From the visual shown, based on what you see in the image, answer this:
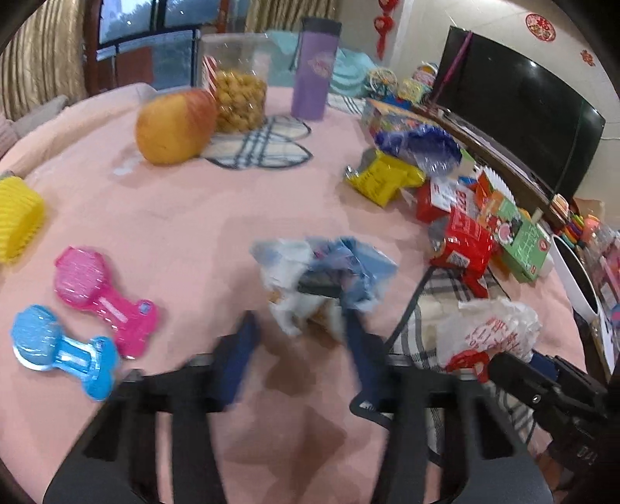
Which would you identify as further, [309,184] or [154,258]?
[309,184]

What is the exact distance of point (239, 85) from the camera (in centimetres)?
25.9

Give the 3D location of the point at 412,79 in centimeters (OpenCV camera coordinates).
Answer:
(89.1, -137.3, 133.9)

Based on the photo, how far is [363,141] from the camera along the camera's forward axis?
34.1 cm

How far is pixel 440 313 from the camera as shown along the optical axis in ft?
0.49

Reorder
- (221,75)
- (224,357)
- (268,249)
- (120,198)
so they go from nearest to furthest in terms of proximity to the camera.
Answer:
(224,357), (268,249), (120,198), (221,75)

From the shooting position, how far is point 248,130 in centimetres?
30.0

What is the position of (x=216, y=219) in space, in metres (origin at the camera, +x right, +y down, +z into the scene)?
(-0.063, -0.028, 0.176)

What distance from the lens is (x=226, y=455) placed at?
0.258 feet

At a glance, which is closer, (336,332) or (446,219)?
(336,332)

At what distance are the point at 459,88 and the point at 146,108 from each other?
5.908ft

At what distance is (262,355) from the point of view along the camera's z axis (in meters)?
0.12

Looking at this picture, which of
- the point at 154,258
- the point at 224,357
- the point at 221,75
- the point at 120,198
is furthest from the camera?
the point at 221,75

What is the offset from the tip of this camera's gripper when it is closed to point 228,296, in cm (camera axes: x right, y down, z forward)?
(-4.1, -1.1, 0.6)

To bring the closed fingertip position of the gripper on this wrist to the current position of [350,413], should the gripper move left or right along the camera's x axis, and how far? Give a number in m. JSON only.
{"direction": "right", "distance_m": 0.027}

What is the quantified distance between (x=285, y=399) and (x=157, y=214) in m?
0.16

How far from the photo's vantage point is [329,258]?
11.4 centimetres

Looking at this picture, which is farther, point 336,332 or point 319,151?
point 319,151

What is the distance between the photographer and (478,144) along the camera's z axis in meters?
1.03

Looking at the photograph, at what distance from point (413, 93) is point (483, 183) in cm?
175.3

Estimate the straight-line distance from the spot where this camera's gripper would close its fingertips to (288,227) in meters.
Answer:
0.08

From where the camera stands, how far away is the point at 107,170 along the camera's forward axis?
0.656ft

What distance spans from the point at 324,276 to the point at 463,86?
180.8 cm

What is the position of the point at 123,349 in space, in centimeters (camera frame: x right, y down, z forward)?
(-9.6, 5.2, 9.7)

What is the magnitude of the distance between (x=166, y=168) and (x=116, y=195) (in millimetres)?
61

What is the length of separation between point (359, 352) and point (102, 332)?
5.41 inches

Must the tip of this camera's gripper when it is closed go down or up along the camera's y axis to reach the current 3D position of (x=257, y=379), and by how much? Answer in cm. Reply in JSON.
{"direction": "down", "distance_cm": 2.8}
